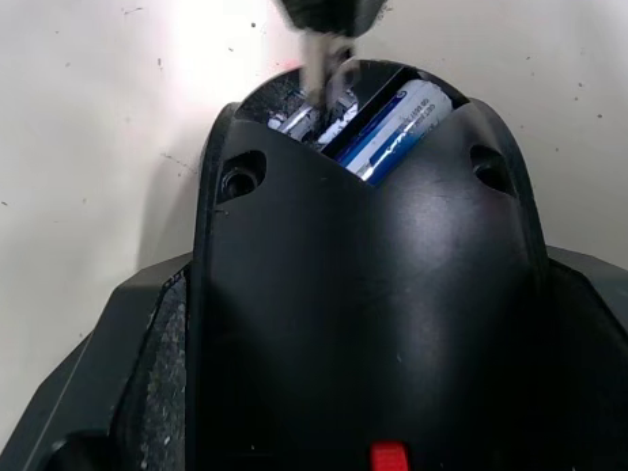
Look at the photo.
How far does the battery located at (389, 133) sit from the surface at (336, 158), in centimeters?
Just about 1 centimeter.

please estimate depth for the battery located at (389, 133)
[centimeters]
I'd estimate 9 centimeters.

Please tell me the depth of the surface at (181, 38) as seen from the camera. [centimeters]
13 centimeters or so.

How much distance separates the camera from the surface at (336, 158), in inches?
Around 4 inches.

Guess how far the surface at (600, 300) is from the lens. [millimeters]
About 70 millimeters.

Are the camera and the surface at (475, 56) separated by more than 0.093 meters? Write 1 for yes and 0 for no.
1

